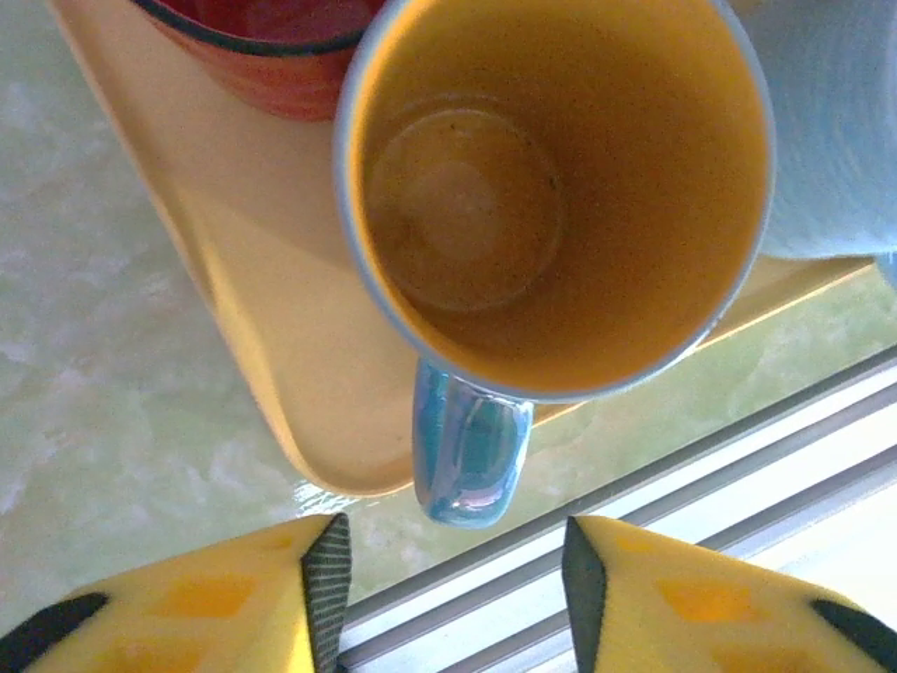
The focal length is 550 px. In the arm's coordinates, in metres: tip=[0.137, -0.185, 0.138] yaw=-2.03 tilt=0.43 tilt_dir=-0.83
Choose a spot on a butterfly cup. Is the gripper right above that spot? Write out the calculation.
Butterfly cup: pixel (547, 211)
Going straight down, the gripper lands at: (436, 458)
Offset right in the picture ≈ 0.053 m
Offset up in the picture ≈ 0.064 m
Picture right, in the arm's axes = (cos(yaw), sin(yaw)) = (cos(-2.03), sin(-2.03)) = (-0.443, -0.896)
Picture up, in the arm's axes = (-sin(yaw), cos(yaw)) = (0.896, -0.443)
Move = offset right * picture right + offset up * picture up = 0.053 * (-0.443, -0.896) + 0.064 * (0.896, -0.443) = (0.034, -0.076) m
New position = tip + move = (0.137, -0.185) + (0.034, -0.076) = (0.171, -0.261) m
Distance to move = sqrt(0.034^2 + (-0.076)^2) = 0.083 m
Lined up (within 0.02 m)? 0.083 >= 0.02, so no
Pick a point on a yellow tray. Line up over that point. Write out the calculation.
Yellow tray: pixel (266, 351)
Going straight down, the gripper lands at: (436, 458)
Offset right in the picture ≈ -0.053 m
Offset up in the picture ≈ 0.011 m
Picture right, in the arm's axes = (cos(yaw), sin(yaw)) = (cos(-2.03), sin(-2.03)) = (-0.443, -0.896)
Picture up, in the arm's axes = (-sin(yaw), cos(yaw)) = (0.896, -0.443)
Move = offset right * picture right + offset up * picture up = -0.053 * (-0.443, -0.896) + 0.011 * (0.896, -0.443) = (0.033, 0.043) m
New position = tip + move = (0.137, -0.185) + (0.033, 0.043) = (0.170, -0.142) m
Distance to move = sqrt(0.033^2 + 0.043^2) = 0.054 m
Lined up before the move (within 0.02 m)? 0.054 >= 0.02, so no
